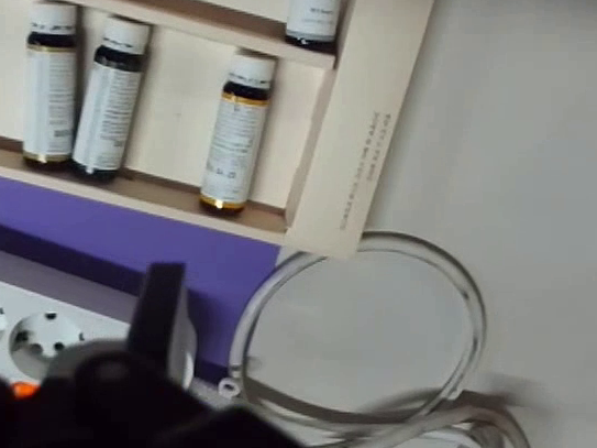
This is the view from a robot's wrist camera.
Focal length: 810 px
[request] I'd like the distance from the camera to point (x=416, y=393).
[reply] 0.474 m
[request] Tell me the distance between the camera and point (x=302, y=11).
[reply] 0.376 m
[request] Camera distance of point (x=65, y=393)?
[reply] 0.113 m
[request] What distance is there between point (x=65, y=393) and point (x=302, y=11)?
[reply] 0.293 m
[request] Using depth, how far is point (x=521, y=159) from point (x=224, y=94)?
[reply] 0.163 m
[request] What distance separates point (x=416, y=393) from point (x=235, y=238)?
[reply] 0.142 m
